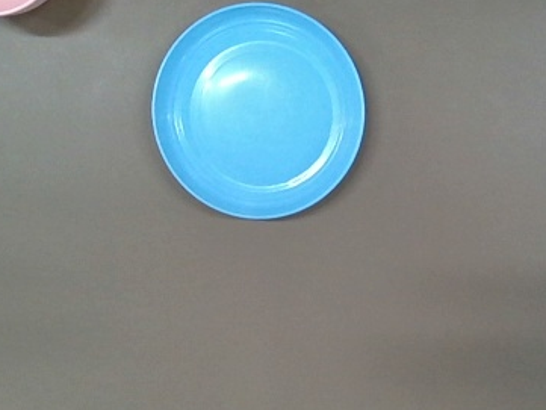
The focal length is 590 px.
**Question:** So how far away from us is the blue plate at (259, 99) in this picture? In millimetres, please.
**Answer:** 562 millimetres or so.

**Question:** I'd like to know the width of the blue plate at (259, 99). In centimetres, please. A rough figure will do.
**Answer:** About 20 centimetres, judging by the image.

